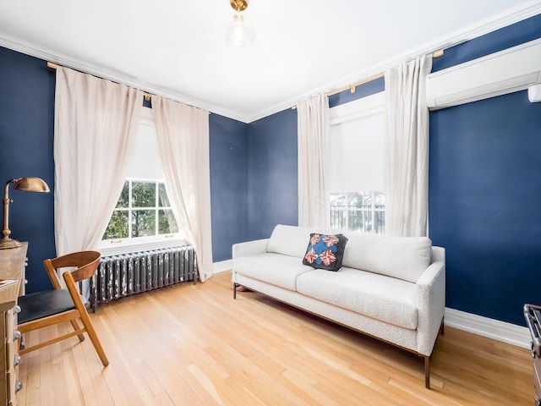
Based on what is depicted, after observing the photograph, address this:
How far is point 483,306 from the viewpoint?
2.19 meters

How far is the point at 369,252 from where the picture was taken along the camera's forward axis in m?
2.40

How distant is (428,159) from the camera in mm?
2471

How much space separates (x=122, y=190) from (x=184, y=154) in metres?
0.98

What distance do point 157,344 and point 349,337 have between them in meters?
1.70

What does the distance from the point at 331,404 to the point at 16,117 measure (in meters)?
3.77

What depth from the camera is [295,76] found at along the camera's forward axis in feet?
10.0

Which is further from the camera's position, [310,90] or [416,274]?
[310,90]

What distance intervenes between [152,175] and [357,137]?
2.88m

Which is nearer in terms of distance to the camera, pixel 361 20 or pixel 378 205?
pixel 361 20

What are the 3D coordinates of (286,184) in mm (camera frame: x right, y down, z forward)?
(274, -302, 3896)

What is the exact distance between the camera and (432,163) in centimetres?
246

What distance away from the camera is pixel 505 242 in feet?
6.86

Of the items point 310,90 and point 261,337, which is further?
point 310,90

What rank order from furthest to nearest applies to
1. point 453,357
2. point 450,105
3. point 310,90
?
point 310,90, point 450,105, point 453,357

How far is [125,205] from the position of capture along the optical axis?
10.6 feet

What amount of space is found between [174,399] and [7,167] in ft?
8.97

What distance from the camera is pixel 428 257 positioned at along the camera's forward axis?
208cm

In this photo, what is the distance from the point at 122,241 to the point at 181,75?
232 cm

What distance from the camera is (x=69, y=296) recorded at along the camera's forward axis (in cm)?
185

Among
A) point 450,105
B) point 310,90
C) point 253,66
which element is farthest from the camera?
point 310,90

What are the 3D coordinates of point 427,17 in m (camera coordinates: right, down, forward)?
(1.38, -1.63, 2.06)

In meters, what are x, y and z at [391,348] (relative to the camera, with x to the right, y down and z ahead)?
(1.02, 1.22, 1.97)
